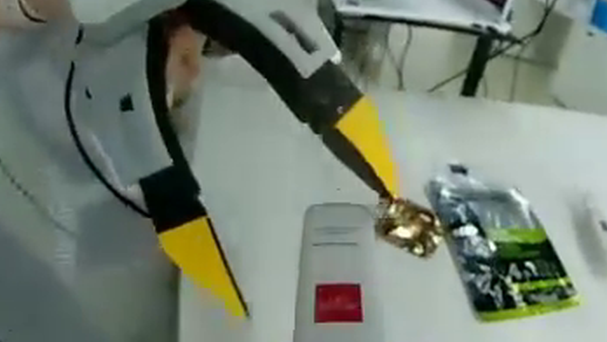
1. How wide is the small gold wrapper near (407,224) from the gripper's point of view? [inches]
Approximately 2.5 in.
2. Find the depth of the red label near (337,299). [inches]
Approximately 4.6 in.
